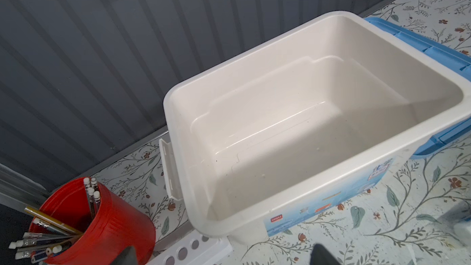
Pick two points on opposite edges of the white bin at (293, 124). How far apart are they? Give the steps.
True span: about 35.1 cm
Opposite edges: (167, 187), (433, 60)
Span in the image = sqrt((433 - 167)^2 + (187 - 60)^2) = 295 px
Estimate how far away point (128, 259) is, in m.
0.09
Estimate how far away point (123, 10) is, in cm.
40.8
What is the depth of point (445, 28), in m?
0.51
